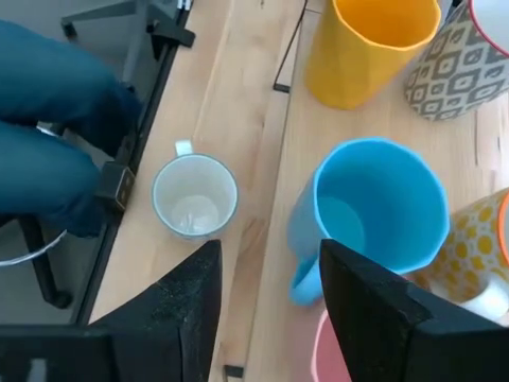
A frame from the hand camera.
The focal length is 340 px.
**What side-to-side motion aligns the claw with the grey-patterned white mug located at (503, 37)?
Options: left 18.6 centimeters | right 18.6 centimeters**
right 18.6 centimeters

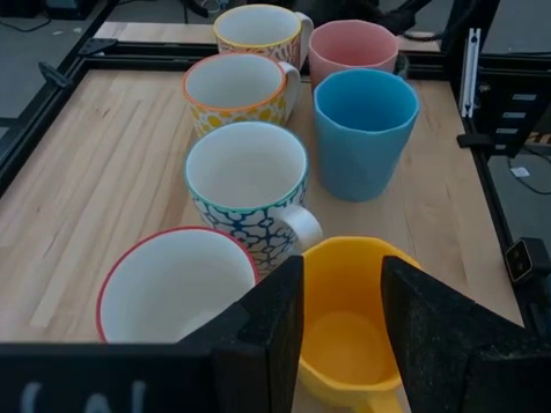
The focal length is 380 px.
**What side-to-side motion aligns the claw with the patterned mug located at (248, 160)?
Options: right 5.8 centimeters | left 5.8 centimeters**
left 5.8 centimeters

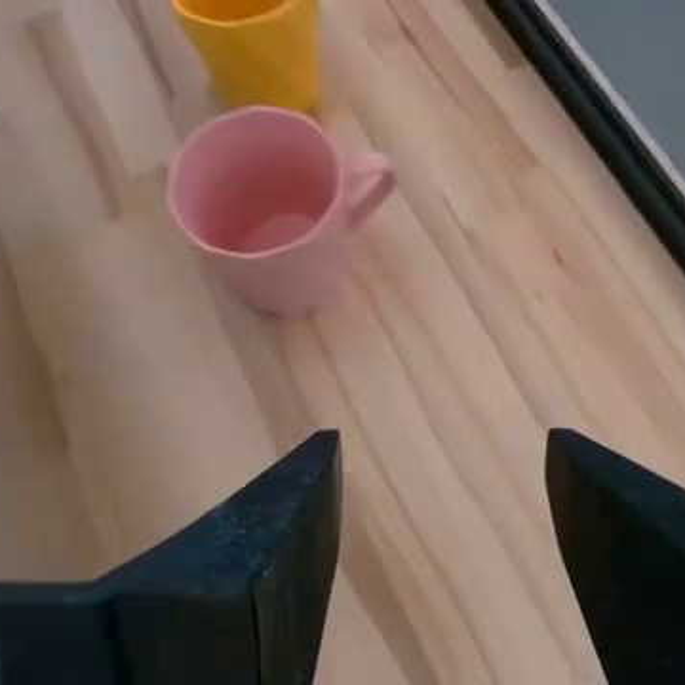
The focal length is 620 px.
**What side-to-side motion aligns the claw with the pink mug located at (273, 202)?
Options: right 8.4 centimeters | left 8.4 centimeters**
left 8.4 centimeters

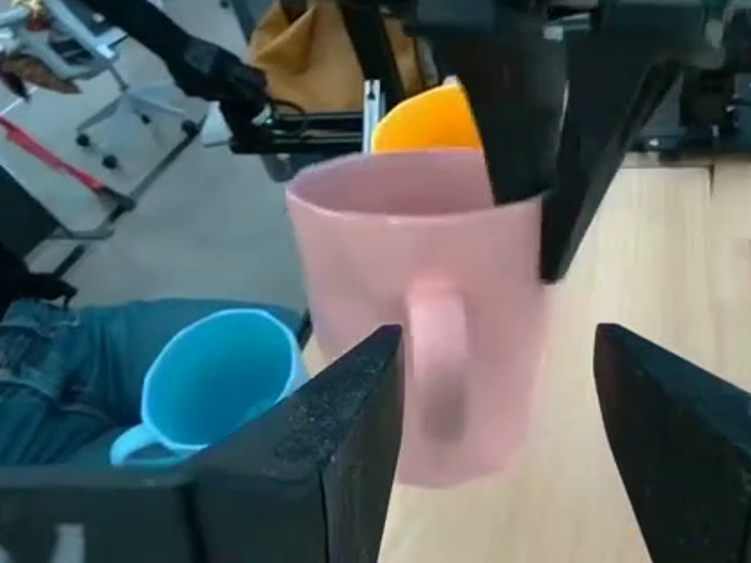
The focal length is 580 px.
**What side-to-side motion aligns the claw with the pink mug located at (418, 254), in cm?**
Left 1.8 centimeters.

